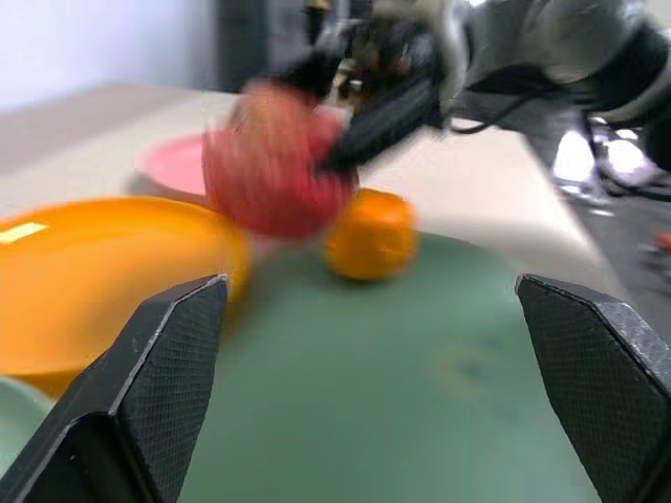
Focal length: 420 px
Prompt: Work out how far pixel (x=301, y=82) is from the camera's viewpoint. Use cm. Roughly is fine.
Response: Around 25 cm.

Prompt: Pixel (x=225, y=151) vs pixel (x=352, y=21), which is nearer the lens?
Response: Pixel (x=225, y=151).

Prompt: Distance from pixel (x=234, y=247) to pixel (x=317, y=67)? Use cm. Roughly is fine.
Response: Around 14 cm.

Prompt: If you measured from the camera, would pixel (x=445, y=69) or pixel (x=234, y=247) be closer?
Response: Pixel (x=445, y=69).

